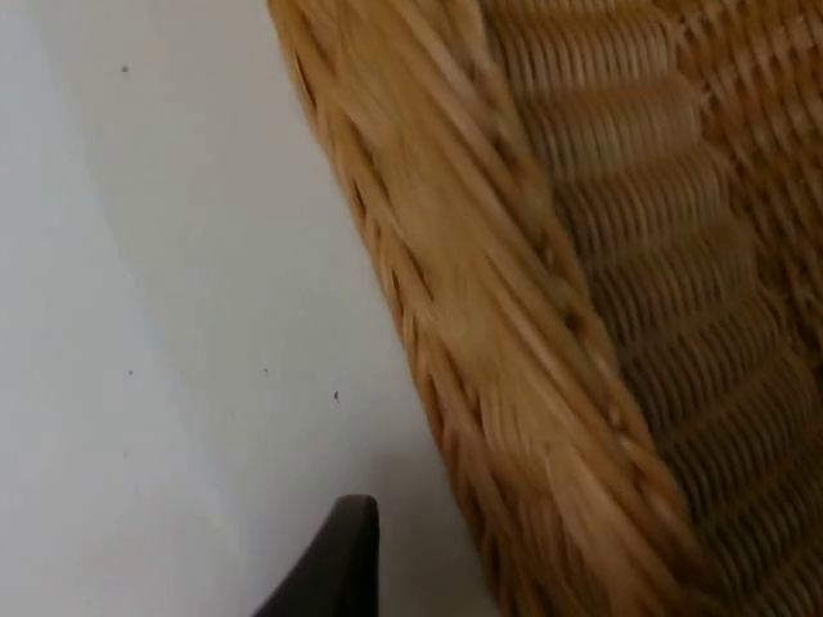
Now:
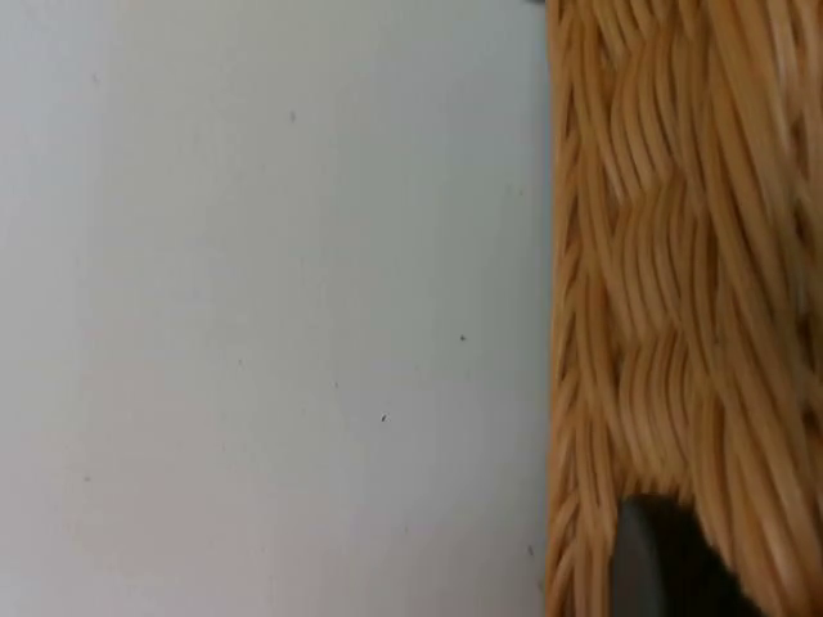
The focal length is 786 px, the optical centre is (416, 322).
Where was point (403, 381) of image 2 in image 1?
[366, 344]
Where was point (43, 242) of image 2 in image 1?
out of view
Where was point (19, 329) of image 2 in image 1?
out of view
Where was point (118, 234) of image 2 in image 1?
out of view
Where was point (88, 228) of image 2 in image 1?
out of view
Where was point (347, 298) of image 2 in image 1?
[276, 264]
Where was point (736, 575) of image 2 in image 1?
on the gripper
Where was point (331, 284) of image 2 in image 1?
[251, 252]
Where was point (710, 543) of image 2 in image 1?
on the gripper
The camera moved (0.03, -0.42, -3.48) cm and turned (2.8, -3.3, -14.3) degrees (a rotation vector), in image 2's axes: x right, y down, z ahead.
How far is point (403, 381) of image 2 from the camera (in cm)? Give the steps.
Same point in image 1: (366, 344)
Lens distortion: small
Corrected for the turn = (366, 344) rotated by (-2.8, 3.3, 14.3) degrees = (402, 375)
Shift in y = 375 - 381 = -6 px, too small to triangulate
Depth by eye: about 22.4 cm
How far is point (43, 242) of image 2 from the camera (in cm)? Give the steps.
Same point in image 1: out of view, so can't triangulate
Depth by eye: about 17.2 cm
